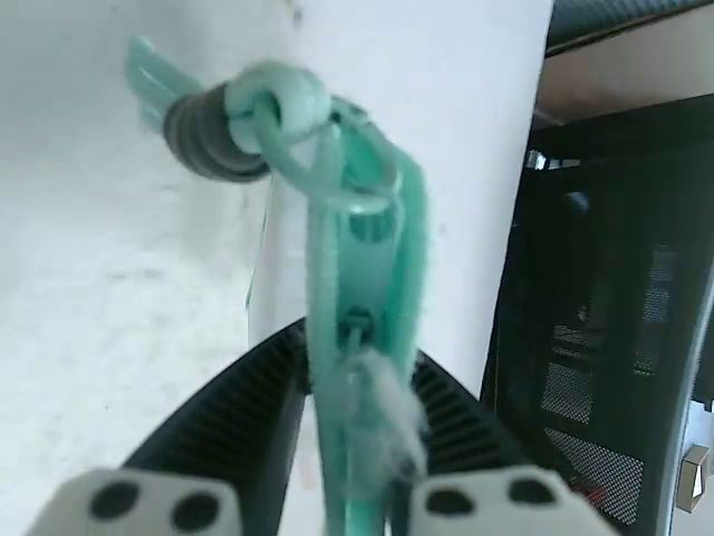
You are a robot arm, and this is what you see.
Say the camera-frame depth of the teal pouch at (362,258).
10.8 cm

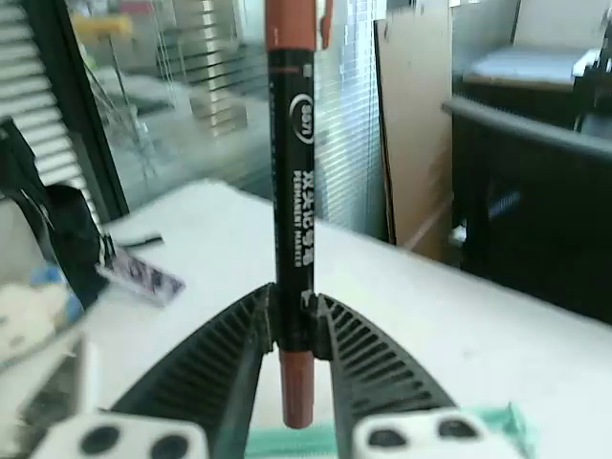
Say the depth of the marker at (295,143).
11.5 cm

